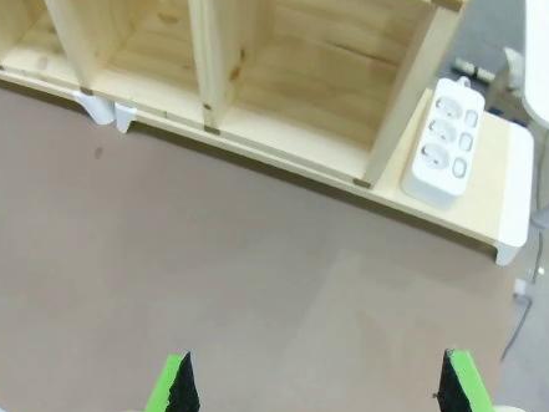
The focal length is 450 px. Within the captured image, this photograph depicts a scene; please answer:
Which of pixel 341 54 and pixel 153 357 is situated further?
pixel 341 54

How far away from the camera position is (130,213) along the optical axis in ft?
1.81

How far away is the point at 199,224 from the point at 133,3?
1.053 ft

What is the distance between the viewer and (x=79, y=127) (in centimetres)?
60.6

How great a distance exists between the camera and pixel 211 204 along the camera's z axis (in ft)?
1.84

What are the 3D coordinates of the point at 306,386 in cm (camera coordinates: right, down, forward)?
(3.4, 20.0, 47.2)

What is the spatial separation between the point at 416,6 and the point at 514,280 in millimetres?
374

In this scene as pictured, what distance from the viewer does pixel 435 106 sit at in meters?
0.54

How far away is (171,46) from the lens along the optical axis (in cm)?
58.7

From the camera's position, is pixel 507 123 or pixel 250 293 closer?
pixel 250 293

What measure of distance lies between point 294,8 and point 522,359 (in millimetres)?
1439

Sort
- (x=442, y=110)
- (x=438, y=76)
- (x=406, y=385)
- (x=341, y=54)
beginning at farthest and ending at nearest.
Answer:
1. (x=438, y=76)
2. (x=341, y=54)
3. (x=442, y=110)
4. (x=406, y=385)

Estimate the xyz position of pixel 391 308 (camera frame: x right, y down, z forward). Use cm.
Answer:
(13.9, 12.1, 51.6)

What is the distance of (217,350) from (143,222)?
18.3 centimetres

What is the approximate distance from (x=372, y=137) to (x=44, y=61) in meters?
0.47

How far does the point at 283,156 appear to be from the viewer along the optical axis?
1.760 ft

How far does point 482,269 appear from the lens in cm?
54.2

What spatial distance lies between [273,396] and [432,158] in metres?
0.33

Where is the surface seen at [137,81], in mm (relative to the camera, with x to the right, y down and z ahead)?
(-180, -164, 561)

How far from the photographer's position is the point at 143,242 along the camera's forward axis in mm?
537

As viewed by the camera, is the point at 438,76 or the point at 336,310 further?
the point at 438,76

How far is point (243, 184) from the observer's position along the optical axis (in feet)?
1.89

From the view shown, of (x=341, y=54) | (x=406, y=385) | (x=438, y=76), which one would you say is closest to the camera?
(x=406, y=385)
